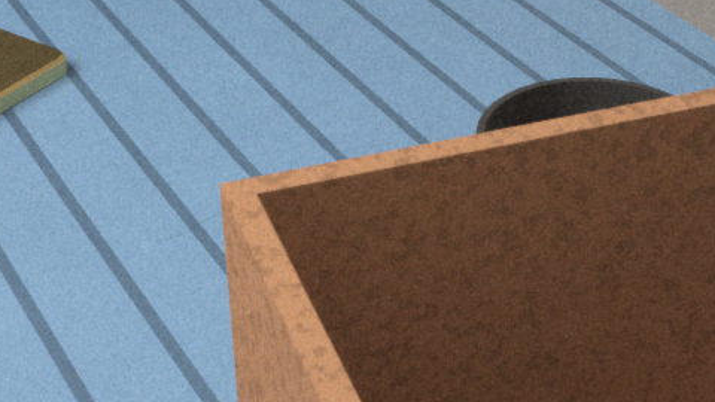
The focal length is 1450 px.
Question: Looking at this photo, what's the depth of the spot at <632, 328>?
Answer: 17.7 inches

Question: From this vantage point, how far off is the spot at <355, 261>?
Answer: 15.7 inches

Question: Camera distance of the spot at <249, 21>?
Answer: 32.6 inches

Question: From the camera, how far is the spot at <385, 380>?
Answer: 16.8 inches

Question: Using depth, how far is the spot at <711, 247> from the spot at <700, 304>?
Answer: 0.9 inches

